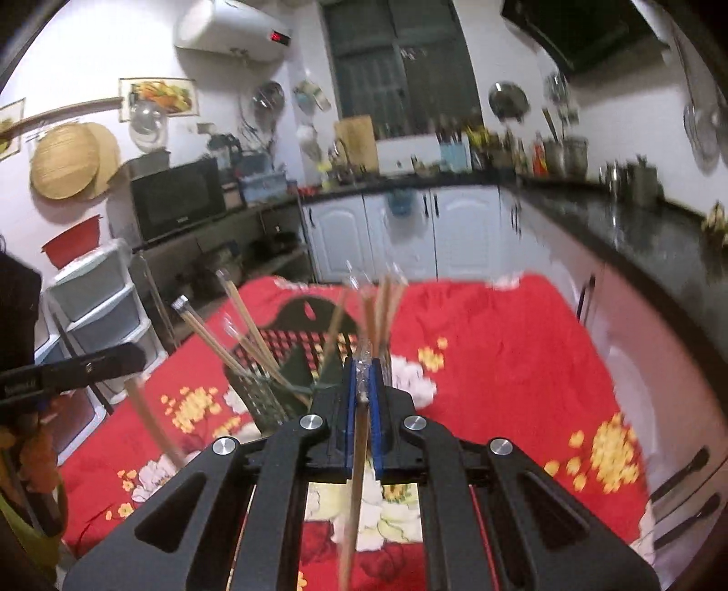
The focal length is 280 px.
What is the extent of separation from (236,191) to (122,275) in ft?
2.373

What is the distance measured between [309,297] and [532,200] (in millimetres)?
789

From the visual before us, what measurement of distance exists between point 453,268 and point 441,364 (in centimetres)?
141.6

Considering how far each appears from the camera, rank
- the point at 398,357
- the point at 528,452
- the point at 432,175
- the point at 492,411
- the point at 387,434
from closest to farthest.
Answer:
1. the point at 387,434
2. the point at 528,452
3. the point at 492,411
4. the point at 398,357
5. the point at 432,175

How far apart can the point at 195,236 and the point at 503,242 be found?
156.3 cm

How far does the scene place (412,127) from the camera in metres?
1.889

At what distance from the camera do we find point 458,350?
1.302 ft

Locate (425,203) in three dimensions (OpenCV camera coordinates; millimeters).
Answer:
(371, -552, 1543)

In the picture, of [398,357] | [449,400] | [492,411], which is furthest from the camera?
[398,357]

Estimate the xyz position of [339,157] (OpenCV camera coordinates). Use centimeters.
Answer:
(-16.3, -100.1, 180.1)

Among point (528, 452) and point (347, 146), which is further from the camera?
point (347, 146)

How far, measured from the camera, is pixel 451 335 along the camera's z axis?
1.418ft

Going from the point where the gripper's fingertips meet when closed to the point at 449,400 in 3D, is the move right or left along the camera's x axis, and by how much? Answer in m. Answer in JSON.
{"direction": "right", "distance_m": 0.107}

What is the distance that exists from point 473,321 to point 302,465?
17.29 inches

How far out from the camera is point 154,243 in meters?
0.835

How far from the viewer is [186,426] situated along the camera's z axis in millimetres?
332

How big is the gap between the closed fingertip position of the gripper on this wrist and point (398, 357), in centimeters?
30.0

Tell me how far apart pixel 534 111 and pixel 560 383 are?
2102 mm

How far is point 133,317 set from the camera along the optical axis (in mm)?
804

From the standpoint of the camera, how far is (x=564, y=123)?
3.833ft

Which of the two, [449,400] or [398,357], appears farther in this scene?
[398,357]

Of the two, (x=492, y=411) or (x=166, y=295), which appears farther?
(x=166, y=295)

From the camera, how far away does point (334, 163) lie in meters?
1.991

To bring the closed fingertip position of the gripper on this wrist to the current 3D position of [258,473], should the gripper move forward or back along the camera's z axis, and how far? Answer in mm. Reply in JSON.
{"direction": "back", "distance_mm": 69}

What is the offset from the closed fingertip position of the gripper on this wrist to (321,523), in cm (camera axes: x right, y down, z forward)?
(-4.1, 18.1, 7.4)

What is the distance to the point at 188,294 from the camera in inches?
47.34

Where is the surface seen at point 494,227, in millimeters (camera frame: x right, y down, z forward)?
(771, -413, 1468)
